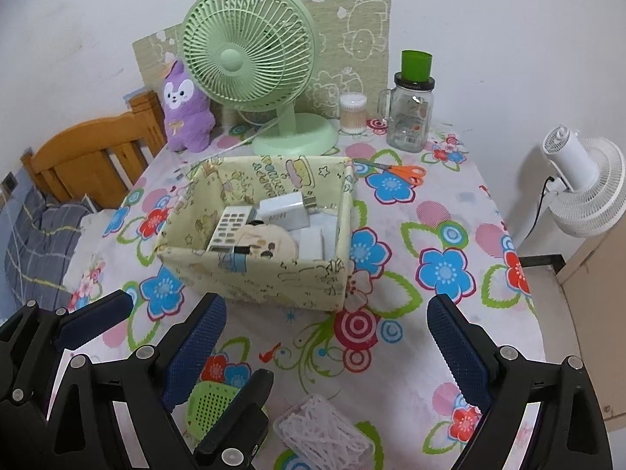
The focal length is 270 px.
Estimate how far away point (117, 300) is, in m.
0.11
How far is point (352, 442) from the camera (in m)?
0.18
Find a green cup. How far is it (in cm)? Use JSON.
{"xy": [416, 67], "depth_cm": 36.0}
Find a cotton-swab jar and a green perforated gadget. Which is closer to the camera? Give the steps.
Cotton-swab jar: pixel (353, 113), depth ≈ 49.1 cm
Green perforated gadget: pixel (211, 403), depth ≈ 21.0 cm
Depths: 21.0 < 49.1
Closer: green perforated gadget
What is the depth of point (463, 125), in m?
0.57
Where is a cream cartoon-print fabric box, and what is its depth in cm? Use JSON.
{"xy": [259, 277], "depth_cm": 23.4}
